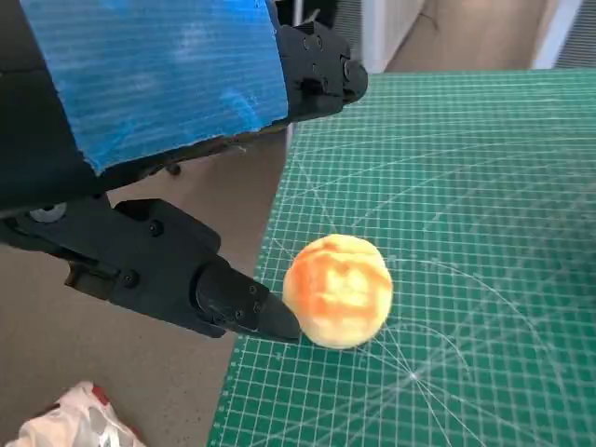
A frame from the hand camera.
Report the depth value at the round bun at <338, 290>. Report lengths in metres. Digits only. 0.214
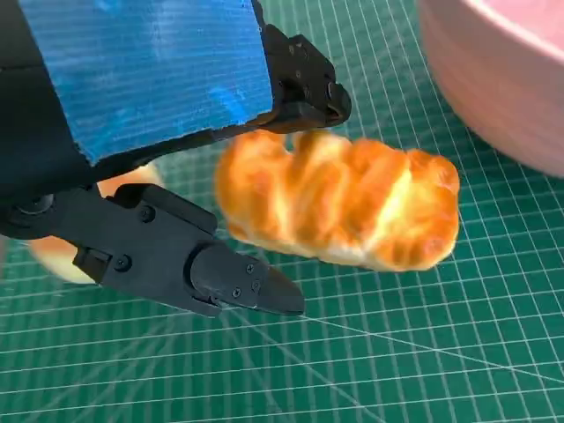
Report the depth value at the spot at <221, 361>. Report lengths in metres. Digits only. 0.160
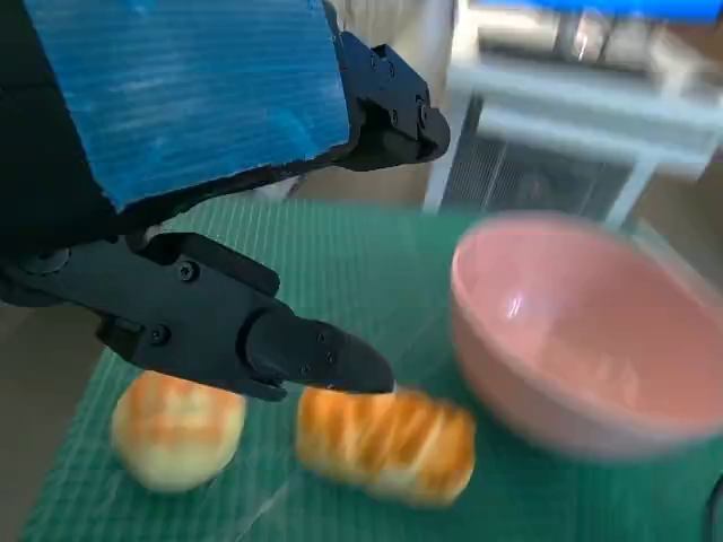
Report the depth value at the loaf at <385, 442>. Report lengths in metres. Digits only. 0.245
